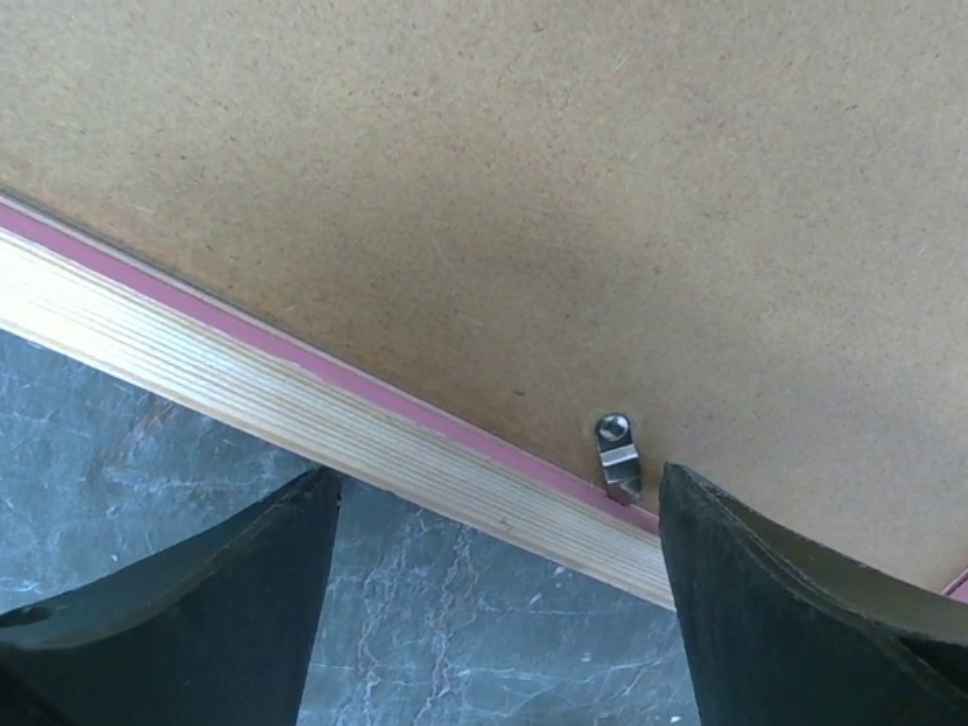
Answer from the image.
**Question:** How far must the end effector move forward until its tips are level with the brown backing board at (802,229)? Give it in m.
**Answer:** 0.026

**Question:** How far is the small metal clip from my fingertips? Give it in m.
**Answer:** 0.026

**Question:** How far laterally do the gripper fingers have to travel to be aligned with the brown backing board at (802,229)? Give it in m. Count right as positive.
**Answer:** 0.057

